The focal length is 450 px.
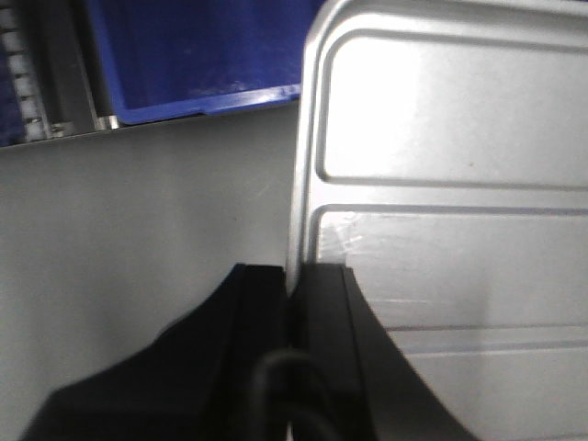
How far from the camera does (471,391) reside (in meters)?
0.156

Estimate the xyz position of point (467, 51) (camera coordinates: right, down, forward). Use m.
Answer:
(0.053, -0.042, 0.129)

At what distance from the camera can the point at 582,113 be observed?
5.41 inches

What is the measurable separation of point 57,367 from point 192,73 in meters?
0.682

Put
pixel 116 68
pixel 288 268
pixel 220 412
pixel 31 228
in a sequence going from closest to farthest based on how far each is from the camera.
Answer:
pixel 220 412
pixel 288 268
pixel 116 68
pixel 31 228

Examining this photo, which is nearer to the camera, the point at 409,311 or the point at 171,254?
the point at 409,311

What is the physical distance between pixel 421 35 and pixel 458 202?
5.1 centimetres

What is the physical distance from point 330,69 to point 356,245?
0.173 ft

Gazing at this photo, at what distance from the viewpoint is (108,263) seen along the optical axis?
0.948 metres

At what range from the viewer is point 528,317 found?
15.1 cm

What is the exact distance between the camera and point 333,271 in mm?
116

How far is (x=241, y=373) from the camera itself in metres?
0.078

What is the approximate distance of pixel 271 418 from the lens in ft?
0.242

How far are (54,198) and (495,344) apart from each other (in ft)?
3.149

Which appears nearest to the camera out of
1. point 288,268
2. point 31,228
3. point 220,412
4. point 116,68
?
point 220,412

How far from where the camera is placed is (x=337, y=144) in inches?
5.11

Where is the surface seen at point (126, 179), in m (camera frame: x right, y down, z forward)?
(-0.328, -0.043, 0.936)

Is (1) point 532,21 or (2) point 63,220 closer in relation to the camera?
(1) point 532,21

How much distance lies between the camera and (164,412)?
0.181 ft

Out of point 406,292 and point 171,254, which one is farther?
point 171,254

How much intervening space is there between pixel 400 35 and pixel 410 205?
4.9 centimetres

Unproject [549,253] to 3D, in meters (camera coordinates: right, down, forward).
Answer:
(0.086, 0.017, 0.146)

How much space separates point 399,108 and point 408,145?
0.037ft
